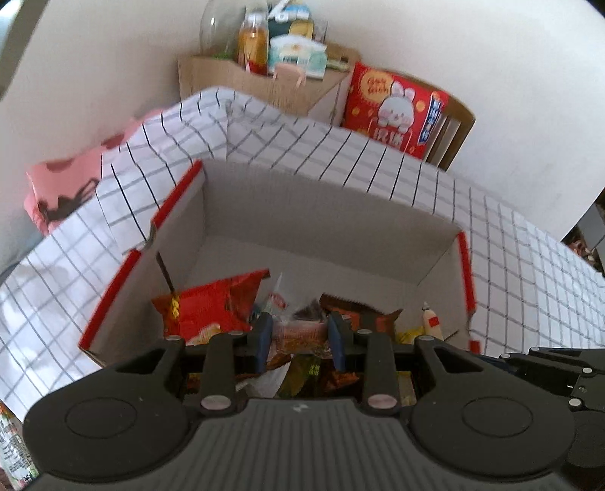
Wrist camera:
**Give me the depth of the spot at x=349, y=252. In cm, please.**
around 31.6cm

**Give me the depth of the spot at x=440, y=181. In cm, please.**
around 48.0cm

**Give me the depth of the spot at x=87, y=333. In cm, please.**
around 14.0cm

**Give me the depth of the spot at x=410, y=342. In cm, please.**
around 23.7cm

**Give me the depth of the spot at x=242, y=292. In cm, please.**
around 20.4cm

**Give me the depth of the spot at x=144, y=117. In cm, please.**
around 49.5cm

